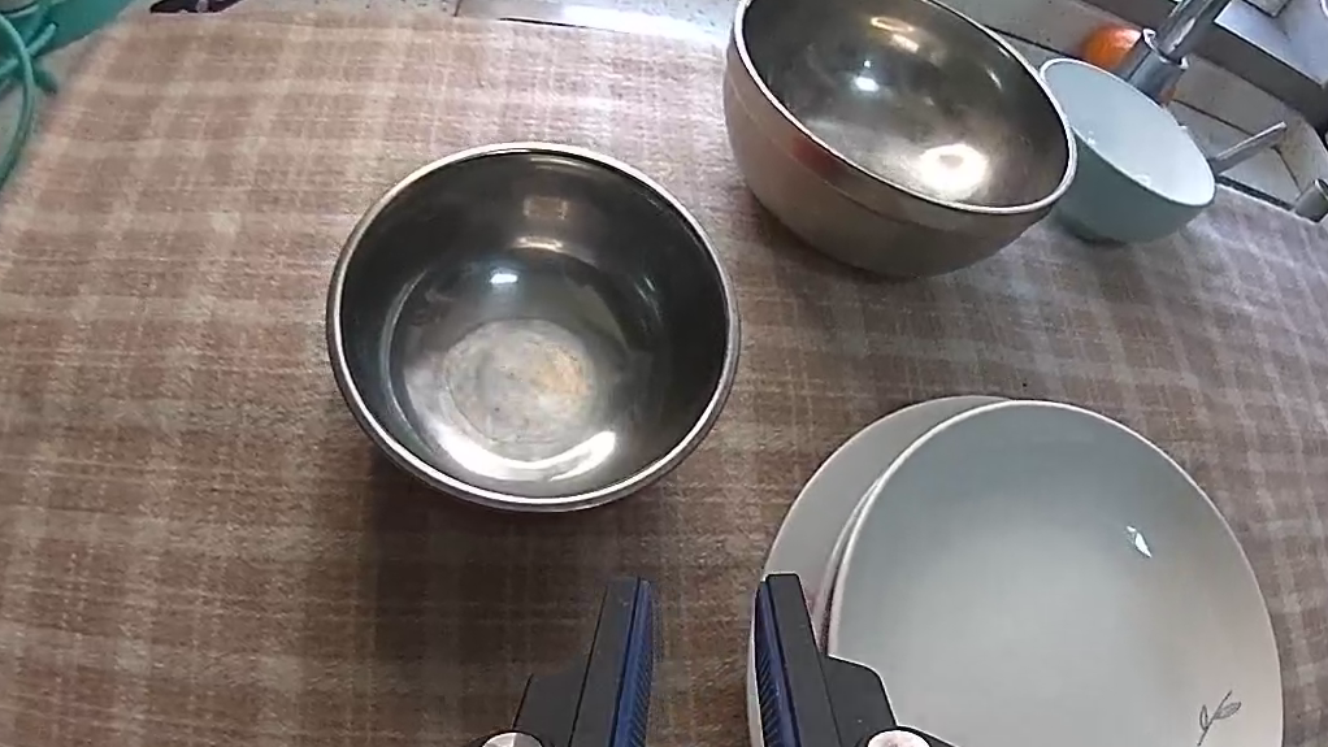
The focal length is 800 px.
need width of the large steel bowl at (534,324)
Use cm.
Answer: Width-wise, the large steel bowl at (534,324) comes in at 11.1 cm.
Estimate the distance between the camera and the large steel bowl at (534,324). Use cm.
Answer: The distance from the camera to the large steel bowl at (534,324) is 25.0 cm.
Any idea how far the cloth at (166,594) is from the large steel bowl at (534,324)? Use cm.
Answer: The segment joining the cloth at (166,594) and the large steel bowl at (534,324) has a length of 14.5 cm.
Range to the cloth? Use cm.
Answer: The z-distance from the camera to the cloth is 19.4 cm.
